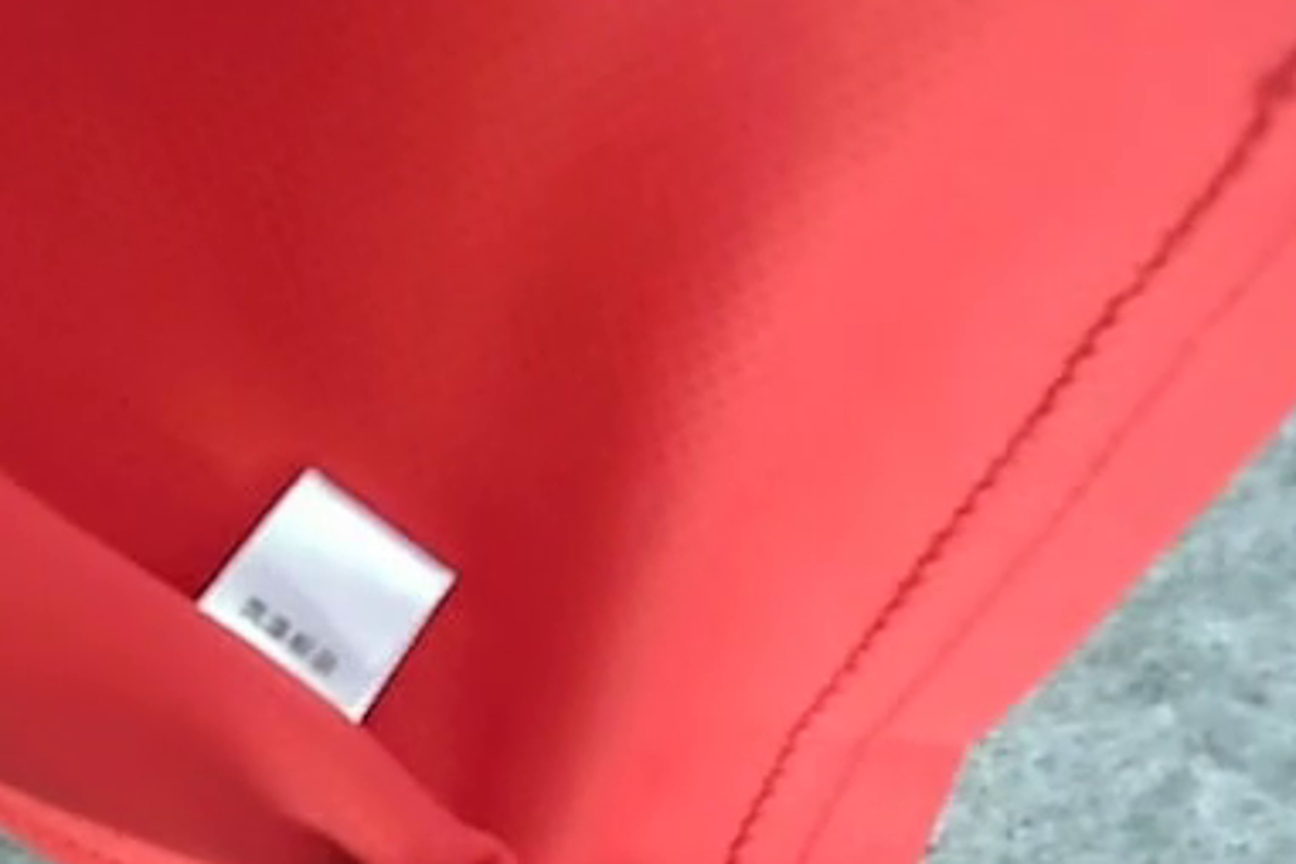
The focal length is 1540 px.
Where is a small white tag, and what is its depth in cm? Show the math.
Pixel: (335, 634)
Edge pixels: (251, 535), (406, 651)
Apparent span = sqrt((406 - 251)**2 + (651 - 535)**2) = 194 px
Actual span ~ 1.7 cm
Distance = focal length * actual span / apparent span = 1540 * 1.7 / 194 = 13.5 cm
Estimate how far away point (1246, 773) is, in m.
0.147
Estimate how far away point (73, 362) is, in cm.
13.6
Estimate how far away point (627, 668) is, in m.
0.136
